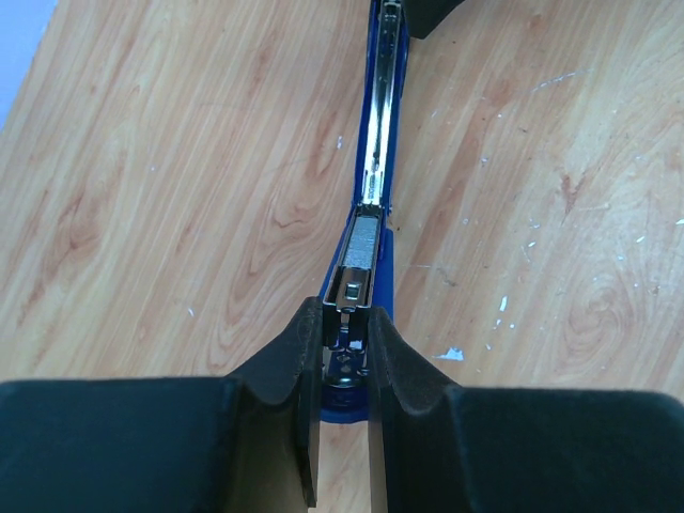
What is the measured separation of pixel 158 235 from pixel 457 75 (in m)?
0.252

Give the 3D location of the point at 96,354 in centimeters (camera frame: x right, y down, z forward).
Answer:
(-20.5, 7.6, 33.6)

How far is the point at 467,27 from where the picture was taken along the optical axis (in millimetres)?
273

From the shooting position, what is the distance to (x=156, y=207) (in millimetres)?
337

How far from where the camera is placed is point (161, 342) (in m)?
0.317

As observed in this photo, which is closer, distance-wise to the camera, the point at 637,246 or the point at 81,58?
the point at 637,246

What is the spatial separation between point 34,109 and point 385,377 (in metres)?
0.478

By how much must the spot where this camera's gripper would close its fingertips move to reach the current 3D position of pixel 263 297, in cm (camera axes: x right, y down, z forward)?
(-5.9, 0.8, 14.5)

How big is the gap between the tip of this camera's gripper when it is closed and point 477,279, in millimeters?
127

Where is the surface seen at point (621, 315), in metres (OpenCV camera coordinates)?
(0.147, 0.030, 0.223)

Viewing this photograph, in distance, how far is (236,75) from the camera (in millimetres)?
329

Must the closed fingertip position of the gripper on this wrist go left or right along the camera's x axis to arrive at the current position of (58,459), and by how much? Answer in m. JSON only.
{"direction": "left", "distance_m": 0.021}

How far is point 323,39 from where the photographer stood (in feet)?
1.009

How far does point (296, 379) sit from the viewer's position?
0.262 feet

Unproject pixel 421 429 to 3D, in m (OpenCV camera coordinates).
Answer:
(0.008, 0.018, 0.044)

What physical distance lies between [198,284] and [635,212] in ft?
0.944

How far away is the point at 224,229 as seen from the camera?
0.313m

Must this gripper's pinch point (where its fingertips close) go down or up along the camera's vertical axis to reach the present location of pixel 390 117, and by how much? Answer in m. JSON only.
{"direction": "up", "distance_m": 0.087}

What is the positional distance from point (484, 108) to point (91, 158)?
1.090 ft

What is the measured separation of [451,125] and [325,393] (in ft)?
0.660

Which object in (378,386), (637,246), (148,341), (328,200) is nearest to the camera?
(378,386)

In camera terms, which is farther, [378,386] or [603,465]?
[378,386]

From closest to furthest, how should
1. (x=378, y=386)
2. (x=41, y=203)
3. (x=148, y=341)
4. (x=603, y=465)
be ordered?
1. (x=603, y=465)
2. (x=378, y=386)
3. (x=148, y=341)
4. (x=41, y=203)

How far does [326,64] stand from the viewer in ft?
0.996

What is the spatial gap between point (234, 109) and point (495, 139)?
19.7 cm

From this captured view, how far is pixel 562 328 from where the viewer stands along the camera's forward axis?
0.231 meters

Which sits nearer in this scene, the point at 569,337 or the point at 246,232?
the point at 569,337
